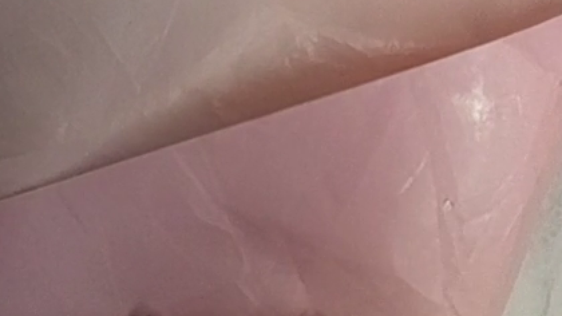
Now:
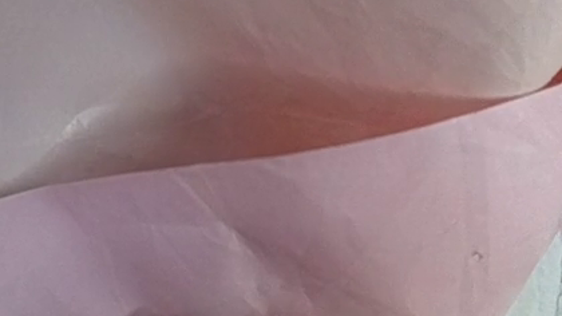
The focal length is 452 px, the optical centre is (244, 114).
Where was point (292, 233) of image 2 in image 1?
[263, 187]
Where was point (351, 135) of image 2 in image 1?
[338, 75]
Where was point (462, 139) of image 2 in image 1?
[479, 75]
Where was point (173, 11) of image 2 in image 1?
out of view
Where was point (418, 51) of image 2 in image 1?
out of view
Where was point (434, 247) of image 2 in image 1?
[439, 200]
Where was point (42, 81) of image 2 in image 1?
[6, 45]
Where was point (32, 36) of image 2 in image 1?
out of view
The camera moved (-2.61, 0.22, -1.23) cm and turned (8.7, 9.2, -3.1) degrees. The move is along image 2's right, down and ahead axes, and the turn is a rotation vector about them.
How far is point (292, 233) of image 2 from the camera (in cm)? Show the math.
Same point in image 1: (263, 187)
Lens distortion: small
With the camera's turn undone = (263, 187) rotated by (-8.7, -9.2, 3.1) degrees = (183, 260)
Shift in x = 183 - 292 = -109 px
Pixels from centre = 183 - 244 = -61 px
Depth = (focal length * move right - pixels from centre * move ahead) / shift = (452 * (-2.61) - (-61) * (-1.23)) / (-109) = (-1179.72 - 75.03) / (-109) = -1254.75 / (-109) = 11.5 cm
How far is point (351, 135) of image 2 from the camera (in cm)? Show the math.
Same point in image 1: (338, 75)
Lens distortion: small
With the camera's turn undone = (338, 75) rotated by (-8.7, -9.2, 3.1) degrees = (264, 147)
Shift in x = 264 - 351 = -87 px
Pixels from centre = 264 - 244 = 20 px
Depth = (focal length * move right - pixels from centre * move ahead) / shift = (452 * (-2.61) - 20 * (-1.23)) / (-87) = (-1179.72 - (-24.6)) / (-87) = -1155.12 / (-87) = 13.3 cm
